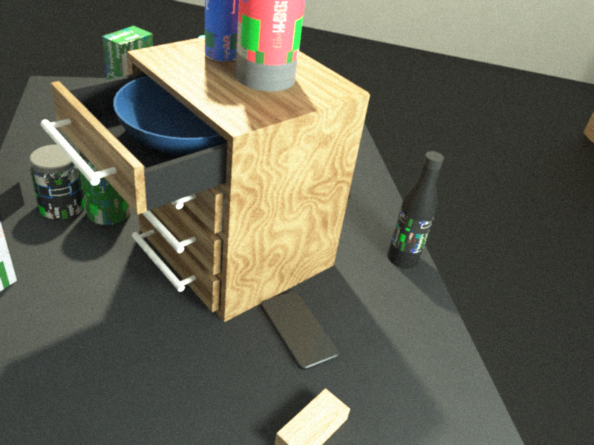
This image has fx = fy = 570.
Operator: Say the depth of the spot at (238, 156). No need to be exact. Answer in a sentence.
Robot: The spot at (238, 156) sits about 733 mm away.
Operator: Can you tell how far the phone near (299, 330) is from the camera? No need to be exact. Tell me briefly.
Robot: 920 mm.
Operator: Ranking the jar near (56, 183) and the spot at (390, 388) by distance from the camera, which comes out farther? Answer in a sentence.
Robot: The jar near (56, 183) is further.
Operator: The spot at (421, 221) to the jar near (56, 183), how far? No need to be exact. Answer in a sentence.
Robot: My estimate is 645 mm.
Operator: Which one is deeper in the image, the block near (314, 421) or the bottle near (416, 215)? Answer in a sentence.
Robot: The bottle is the more distant one.
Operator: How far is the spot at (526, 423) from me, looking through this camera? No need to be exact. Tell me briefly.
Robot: Approximately 1918 mm.
